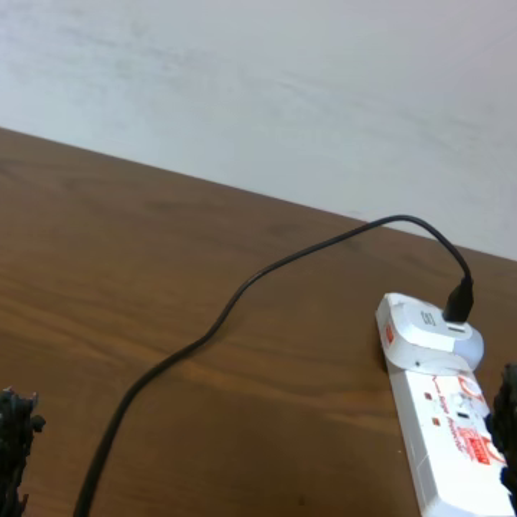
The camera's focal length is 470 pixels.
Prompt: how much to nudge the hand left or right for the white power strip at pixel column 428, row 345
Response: Something like 5 in to the right.

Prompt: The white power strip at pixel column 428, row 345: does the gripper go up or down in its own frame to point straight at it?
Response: It's down.

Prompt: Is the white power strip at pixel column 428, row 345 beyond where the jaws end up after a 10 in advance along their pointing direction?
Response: No.

